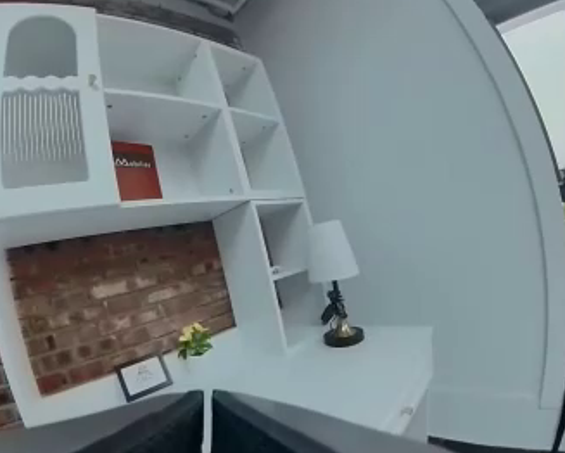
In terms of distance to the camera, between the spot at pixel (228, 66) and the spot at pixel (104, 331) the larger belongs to the spot at pixel (228, 66).
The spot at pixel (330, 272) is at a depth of 806 mm.
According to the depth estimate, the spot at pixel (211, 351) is 817 mm from the camera.
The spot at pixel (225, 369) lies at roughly 750 mm from the camera.
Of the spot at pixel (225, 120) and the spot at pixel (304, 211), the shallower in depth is the spot at pixel (225, 120).
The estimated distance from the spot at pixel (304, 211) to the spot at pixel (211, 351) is 635 mm.
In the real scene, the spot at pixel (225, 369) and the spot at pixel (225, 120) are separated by 828 mm, point to point.
